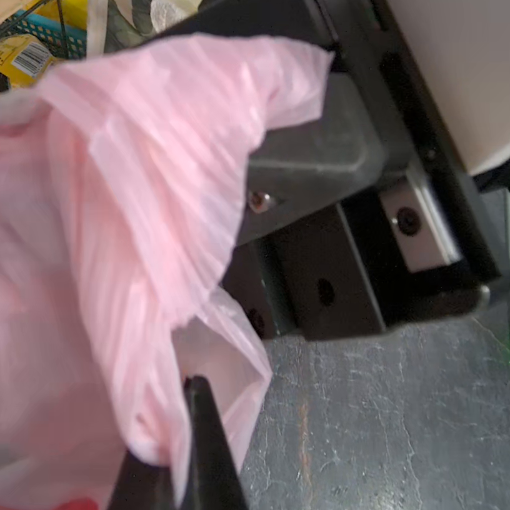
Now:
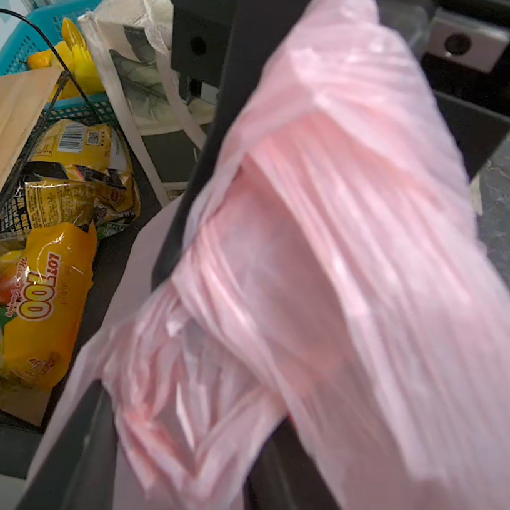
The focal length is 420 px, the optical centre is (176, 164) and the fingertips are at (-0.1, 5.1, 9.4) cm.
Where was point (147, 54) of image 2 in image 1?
[144, 25]
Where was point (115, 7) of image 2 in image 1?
out of view
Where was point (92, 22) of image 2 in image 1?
out of view
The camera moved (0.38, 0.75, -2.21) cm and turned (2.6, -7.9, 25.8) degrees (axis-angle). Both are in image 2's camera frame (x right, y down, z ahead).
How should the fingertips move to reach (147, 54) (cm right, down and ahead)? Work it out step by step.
In image 1: (144, 25)
Lens distortion: small
Corrected for the turn = (144, 25) rotated by (-2.6, 7.9, -25.8) degrees = (148, 61)
Shift in y = 61 - 54 = 7 px, too small to triangulate
Depth: about 29.8 cm
Right of the camera: about -2.1 cm
Down from the camera: about -7.3 cm
Offset = (right, down, depth) - fingertips = (-2.1, -7.3, 29.8) - (-0.1, 5.1, 9.4) = (-2.0, -12.4, 20.4) cm
Would closing now pinch that exact spot? no
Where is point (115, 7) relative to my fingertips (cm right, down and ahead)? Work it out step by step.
In image 1: out of view, so can't triangulate
Depth: about 30.5 cm
Right of the camera: about -4.4 cm
Down from the camera: about -10.7 cm
Offset = (right, down, depth) - fingertips = (-4.4, -10.7, 30.5) - (-0.1, 5.1, 9.4) = (-4.3, -15.8, 21.1) cm
Would closing now pinch that exact spot? no
